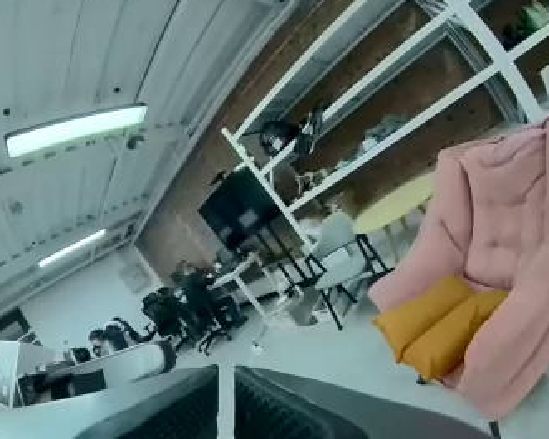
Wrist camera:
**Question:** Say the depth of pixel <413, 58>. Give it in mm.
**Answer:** 1862 mm

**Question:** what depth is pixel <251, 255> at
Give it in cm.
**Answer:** 345.9 cm

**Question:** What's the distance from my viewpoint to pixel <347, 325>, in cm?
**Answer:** 192.7 cm

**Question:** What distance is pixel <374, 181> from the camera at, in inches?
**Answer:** 99.0 in

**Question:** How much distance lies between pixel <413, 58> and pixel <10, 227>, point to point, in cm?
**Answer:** 467.0 cm

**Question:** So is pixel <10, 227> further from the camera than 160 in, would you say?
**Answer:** no

